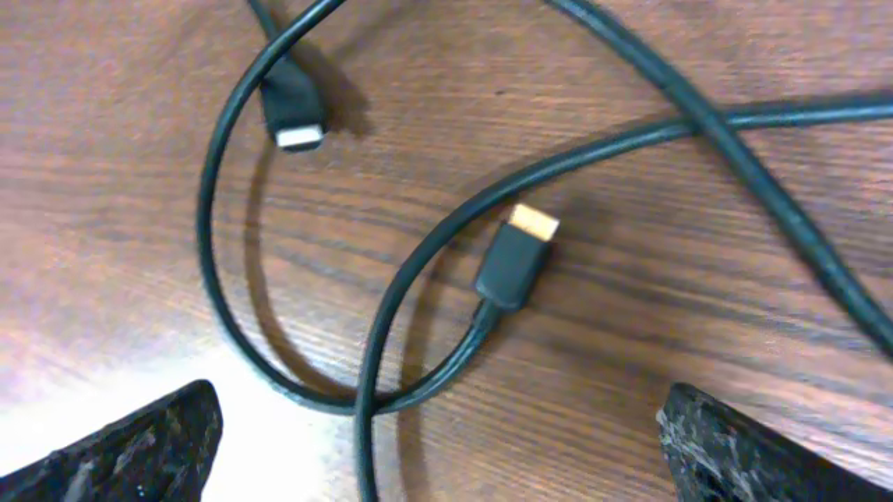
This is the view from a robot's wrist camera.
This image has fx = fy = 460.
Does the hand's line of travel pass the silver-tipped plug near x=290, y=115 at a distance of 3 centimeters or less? No
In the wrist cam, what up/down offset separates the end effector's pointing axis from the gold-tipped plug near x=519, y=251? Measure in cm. 2.0 centimeters up
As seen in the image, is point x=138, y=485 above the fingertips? No
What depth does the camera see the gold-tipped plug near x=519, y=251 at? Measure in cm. About 12.2 centimeters
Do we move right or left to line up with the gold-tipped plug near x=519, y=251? Right
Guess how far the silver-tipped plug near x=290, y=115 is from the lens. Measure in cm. About 15.5 centimeters
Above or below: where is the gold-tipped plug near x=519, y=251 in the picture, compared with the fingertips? Above
